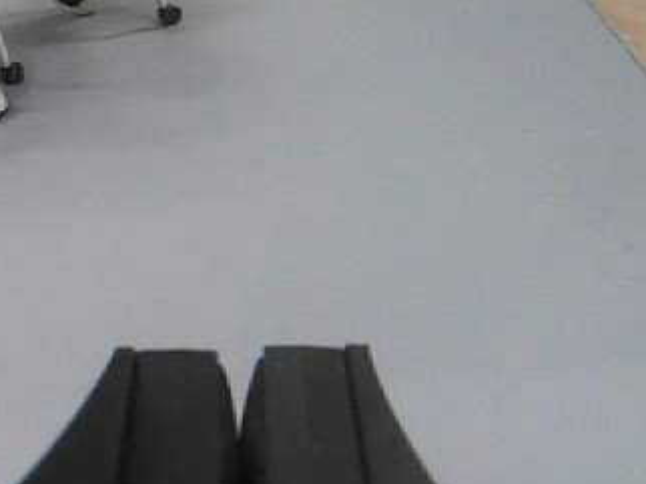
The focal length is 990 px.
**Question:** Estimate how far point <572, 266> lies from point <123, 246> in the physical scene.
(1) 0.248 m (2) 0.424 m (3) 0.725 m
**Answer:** 3

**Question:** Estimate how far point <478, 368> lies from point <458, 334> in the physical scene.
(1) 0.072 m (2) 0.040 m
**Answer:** 1

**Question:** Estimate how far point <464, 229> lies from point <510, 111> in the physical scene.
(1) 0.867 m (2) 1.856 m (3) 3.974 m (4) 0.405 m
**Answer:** 4

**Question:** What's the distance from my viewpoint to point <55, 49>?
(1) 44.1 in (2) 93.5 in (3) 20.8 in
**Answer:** 2

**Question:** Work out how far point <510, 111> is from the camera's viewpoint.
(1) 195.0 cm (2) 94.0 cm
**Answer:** 1

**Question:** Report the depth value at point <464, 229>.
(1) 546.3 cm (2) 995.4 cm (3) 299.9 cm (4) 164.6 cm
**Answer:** 4

